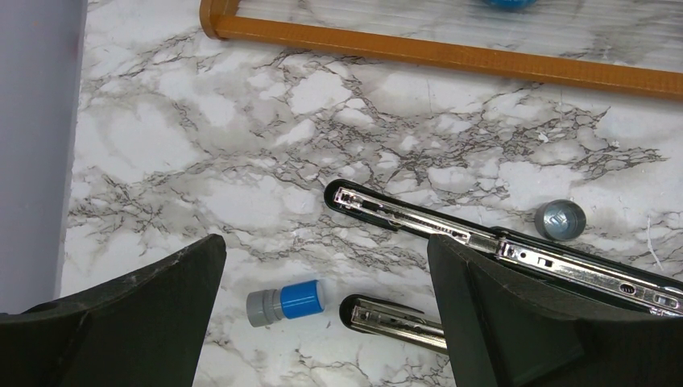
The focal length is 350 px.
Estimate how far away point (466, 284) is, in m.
0.107
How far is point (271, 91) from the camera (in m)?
0.337
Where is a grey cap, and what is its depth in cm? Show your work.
Location: (264, 306)
Edges: (246, 311), (280, 304)
Span in the image = sqrt((280 - 246)^2 + (311 - 304)^2) = 35 px
Actual span: about 2.8 cm
Depth = focal length * actual span / span in the image = 350 * 2.8 / 35 = 28.0 cm
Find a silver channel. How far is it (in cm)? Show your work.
Location: (392, 322)
Edges: (397, 338), (406, 309)
Span in the image = sqrt((406 - 397)^2 + (338 - 309)^2) = 30 px
Actual span: about 2.3 cm
Depth = focal length * actual span / span in the image = 350 * 2.3 / 30 = 26.8 cm
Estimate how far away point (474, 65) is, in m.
0.285
